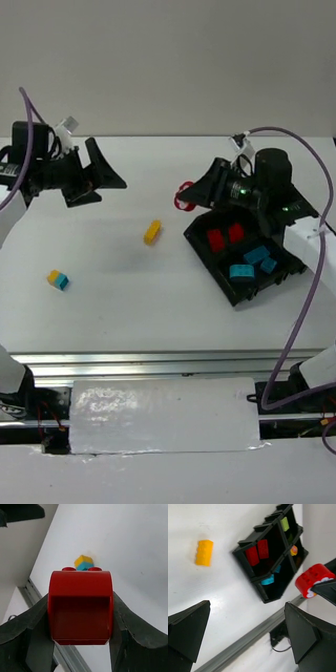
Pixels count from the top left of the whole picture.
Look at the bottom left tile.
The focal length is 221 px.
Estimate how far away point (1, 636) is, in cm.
7.2
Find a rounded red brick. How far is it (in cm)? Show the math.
Pixel: (79, 607)
Edges: (48, 606), (113, 606)
Span in the image = 113 - 48 = 65 px
Real span: about 3.3 cm
Distance from the camera = focal length * real span / span in the image = 221 * 3.3 / 65 = 11.2 cm
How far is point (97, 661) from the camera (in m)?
0.467
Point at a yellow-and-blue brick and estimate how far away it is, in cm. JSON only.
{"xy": [84, 562], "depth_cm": 52.0}
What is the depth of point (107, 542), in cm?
51.4
